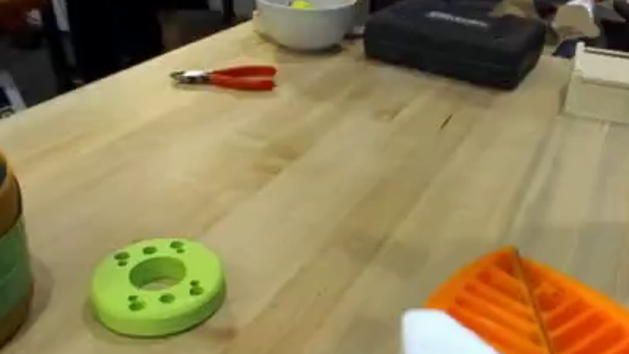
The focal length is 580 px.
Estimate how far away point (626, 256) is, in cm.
49.0
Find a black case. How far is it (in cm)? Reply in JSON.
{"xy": [427, 35], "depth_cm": 78.7}
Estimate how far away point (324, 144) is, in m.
0.619
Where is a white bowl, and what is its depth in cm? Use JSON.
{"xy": [307, 30], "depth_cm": 81.1}
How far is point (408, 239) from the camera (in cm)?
48.8
